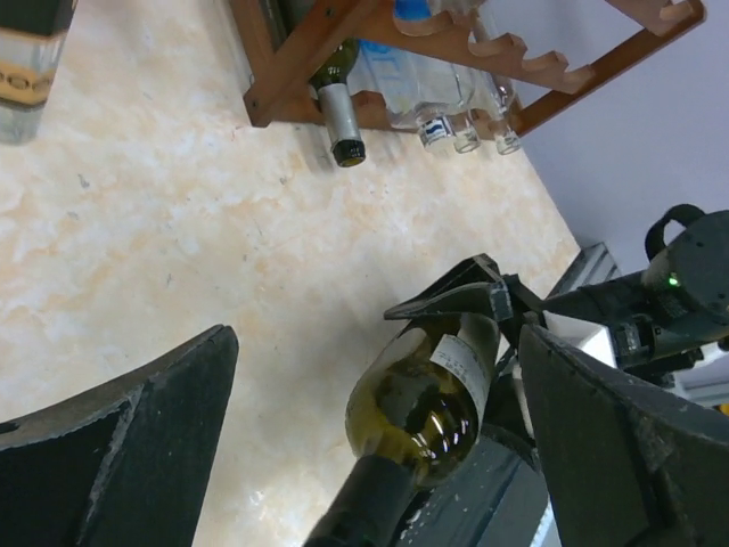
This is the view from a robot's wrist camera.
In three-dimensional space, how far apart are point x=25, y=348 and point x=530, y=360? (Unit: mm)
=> The distance is about 265 millimetres.
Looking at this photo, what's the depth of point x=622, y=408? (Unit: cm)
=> It's about 8.5 centimetres away.
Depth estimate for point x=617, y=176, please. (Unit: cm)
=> Approximately 74.7 centimetres.
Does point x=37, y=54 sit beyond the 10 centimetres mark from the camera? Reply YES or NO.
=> YES
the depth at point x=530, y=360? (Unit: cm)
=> Point x=530, y=360 sits about 13.7 centimetres away.
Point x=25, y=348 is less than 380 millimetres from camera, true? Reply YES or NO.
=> YES
